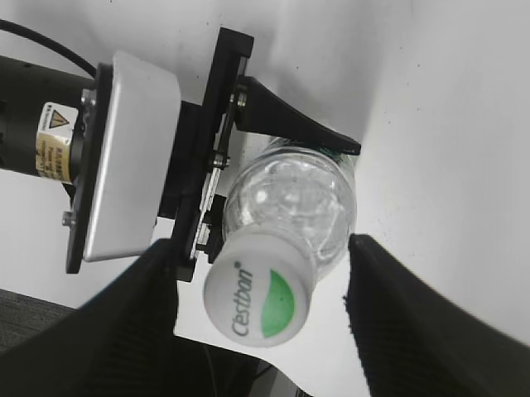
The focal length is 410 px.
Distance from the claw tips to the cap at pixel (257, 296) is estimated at 1 centimeter.
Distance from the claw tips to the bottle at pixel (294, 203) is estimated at 4 centimeters.
